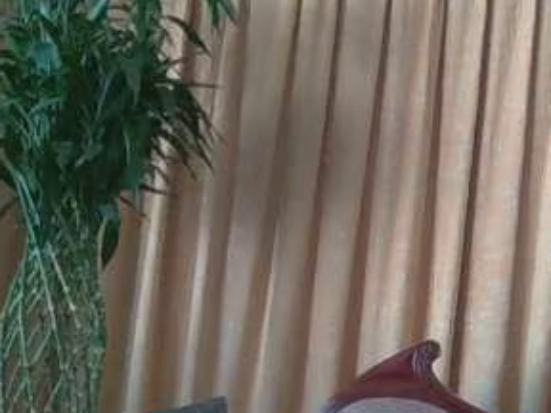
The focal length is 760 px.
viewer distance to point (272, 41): 2.78 meters
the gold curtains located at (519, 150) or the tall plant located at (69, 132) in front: the tall plant
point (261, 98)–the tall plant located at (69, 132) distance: 0.88 meters
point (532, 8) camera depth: 2.57 meters
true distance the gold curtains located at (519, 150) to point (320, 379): 1.05 meters
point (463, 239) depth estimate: 2.54 meters
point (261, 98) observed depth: 2.77 meters
